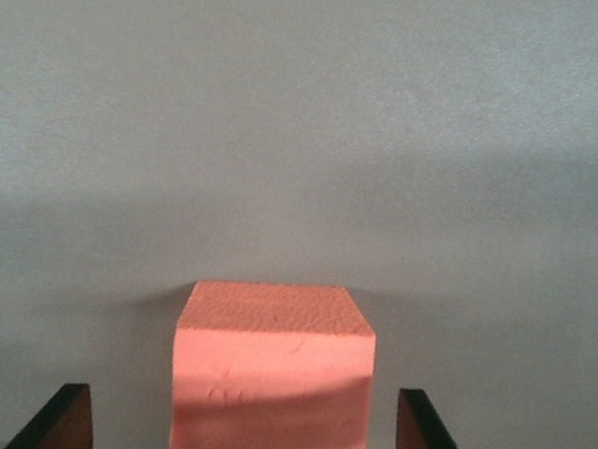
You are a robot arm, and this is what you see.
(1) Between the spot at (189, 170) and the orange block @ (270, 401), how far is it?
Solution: I'd say 94 mm.
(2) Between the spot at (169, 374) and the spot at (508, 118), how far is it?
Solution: I'd say 171 mm.
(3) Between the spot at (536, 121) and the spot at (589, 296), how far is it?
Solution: I'd say 76 mm.
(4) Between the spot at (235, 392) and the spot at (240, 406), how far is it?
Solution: I'd say 5 mm.
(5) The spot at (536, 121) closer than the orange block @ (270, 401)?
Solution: no
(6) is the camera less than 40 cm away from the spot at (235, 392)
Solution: yes
